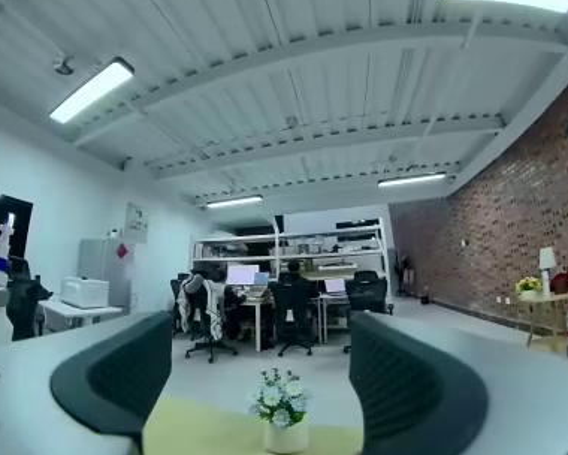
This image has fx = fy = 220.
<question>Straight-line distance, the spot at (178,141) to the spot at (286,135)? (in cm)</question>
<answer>Estimated: 145.0 cm.</answer>
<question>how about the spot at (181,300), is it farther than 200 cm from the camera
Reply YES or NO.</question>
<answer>YES</answer>
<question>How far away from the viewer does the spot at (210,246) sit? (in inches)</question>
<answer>I'd estimate 183.2 in.</answer>
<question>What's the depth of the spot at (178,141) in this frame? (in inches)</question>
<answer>105.5 in or so.</answer>
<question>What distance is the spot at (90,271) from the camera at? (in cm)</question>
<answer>I'd estimate 216.2 cm.</answer>
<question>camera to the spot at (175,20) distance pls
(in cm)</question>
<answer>The spot at (175,20) sits about 114.6 cm away.</answer>
